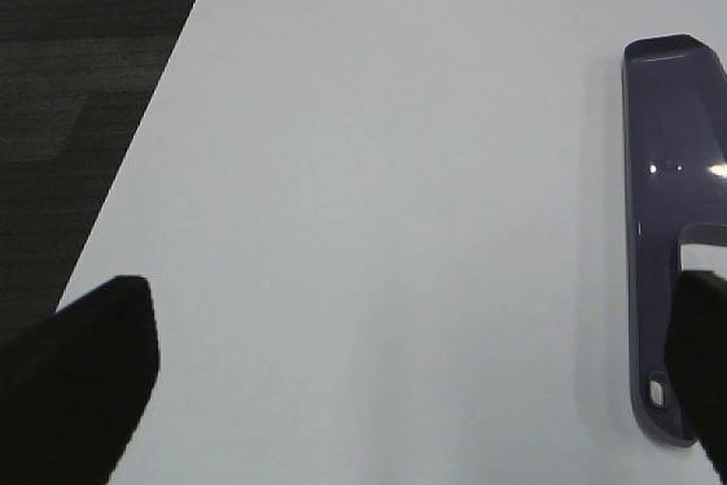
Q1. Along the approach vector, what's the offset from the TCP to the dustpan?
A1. 29.9 cm

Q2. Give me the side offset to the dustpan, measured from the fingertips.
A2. 19.8 cm to the right

